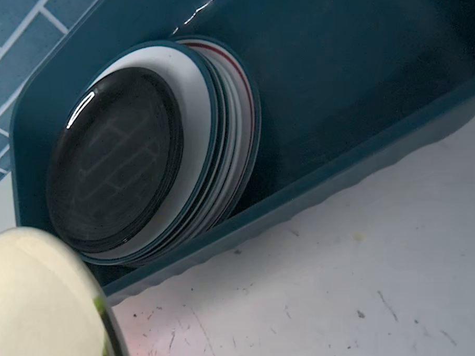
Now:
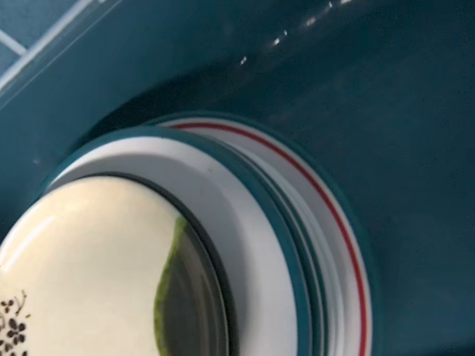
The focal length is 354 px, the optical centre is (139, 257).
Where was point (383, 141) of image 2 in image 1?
[268, 39]
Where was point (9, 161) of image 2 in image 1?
[56, 95]
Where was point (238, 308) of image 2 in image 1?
[184, 116]
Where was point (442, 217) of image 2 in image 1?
[298, 68]
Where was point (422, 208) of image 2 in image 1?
[288, 67]
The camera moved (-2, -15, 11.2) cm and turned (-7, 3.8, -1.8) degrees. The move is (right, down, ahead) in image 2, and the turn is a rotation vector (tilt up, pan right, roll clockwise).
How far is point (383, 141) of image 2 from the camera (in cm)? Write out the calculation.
Match in image 1: (268, 39)
Lens distortion: small, but non-square pixels can throw off triangulation
Depth by eye ≈ 16.5 cm
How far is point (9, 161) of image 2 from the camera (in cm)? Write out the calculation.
Match in image 1: (56, 95)
Lens distortion: small, but non-square pixels can throw off triangulation
Depth by eye ≈ 23.8 cm
